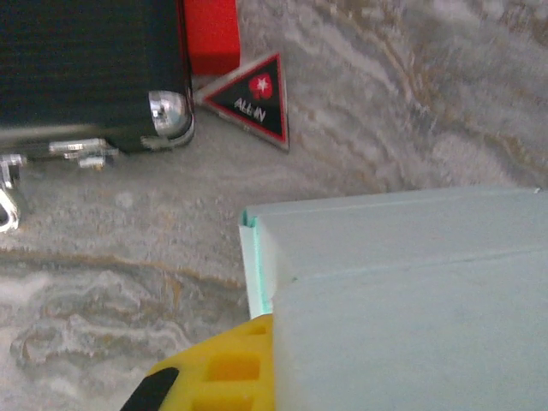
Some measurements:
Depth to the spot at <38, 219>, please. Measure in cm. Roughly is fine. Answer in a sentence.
From the viewpoint of this photo, the spot at <38, 219> is 20 cm away.

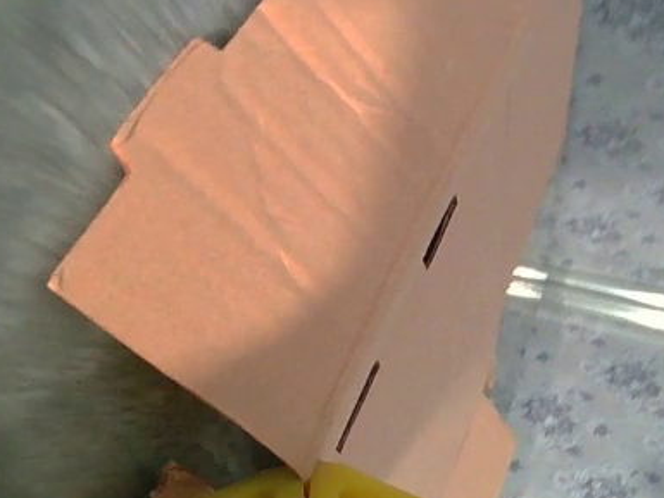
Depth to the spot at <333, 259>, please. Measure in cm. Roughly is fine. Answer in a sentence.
From the viewpoint of this photo, the spot at <333, 259> is 10 cm away.

